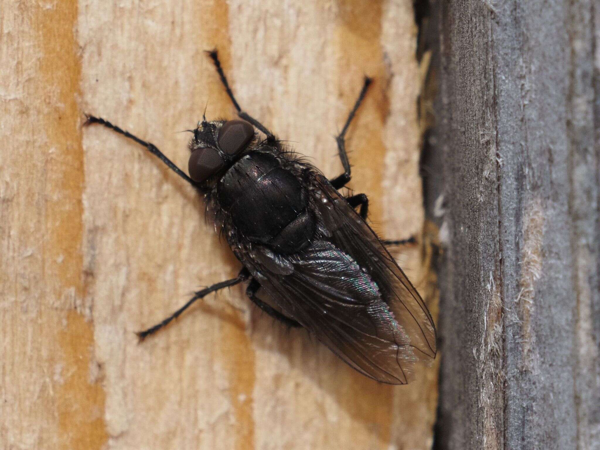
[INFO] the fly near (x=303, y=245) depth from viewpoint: 23 mm
